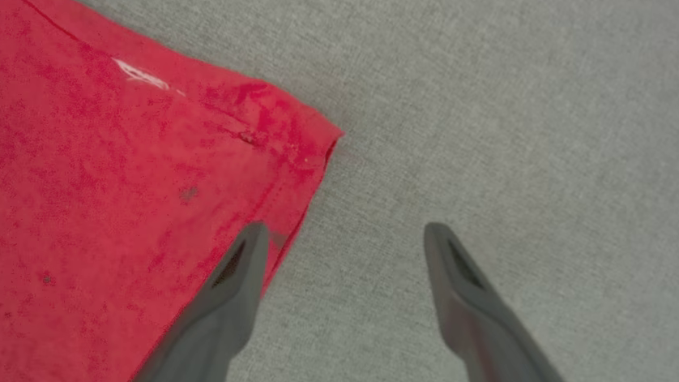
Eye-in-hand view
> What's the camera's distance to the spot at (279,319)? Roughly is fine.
The z-distance from the camera to the spot at (279,319) is 17 cm.
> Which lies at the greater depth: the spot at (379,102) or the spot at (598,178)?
Out of the spot at (379,102) and the spot at (598,178), the one further from the camera is the spot at (598,178).
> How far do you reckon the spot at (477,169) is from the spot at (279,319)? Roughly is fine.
The direct distance between the spot at (477,169) and the spot at (279,319) works out to 11 cm.
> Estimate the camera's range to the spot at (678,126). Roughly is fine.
In this image, the depth of the spot at (678,126) is roughly 21 cm.
